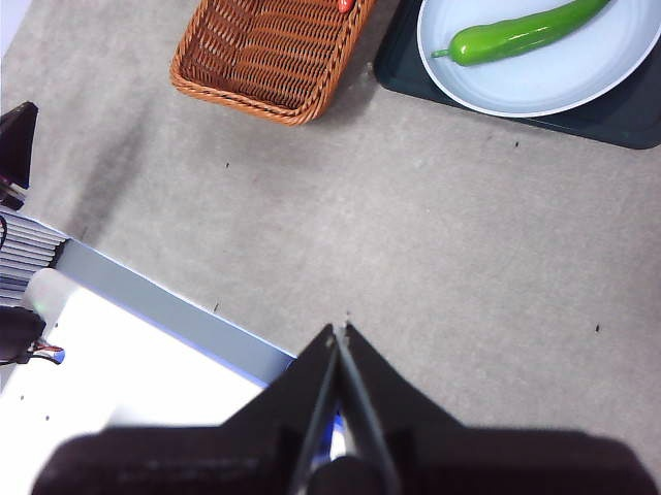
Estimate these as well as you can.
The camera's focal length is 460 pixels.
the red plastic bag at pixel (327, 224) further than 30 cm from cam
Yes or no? Can't see any red plastic bag
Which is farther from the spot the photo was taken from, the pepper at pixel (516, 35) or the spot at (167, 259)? The spot at (167, 259)
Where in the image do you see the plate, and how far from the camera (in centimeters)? (578, 72), 39.5 cm
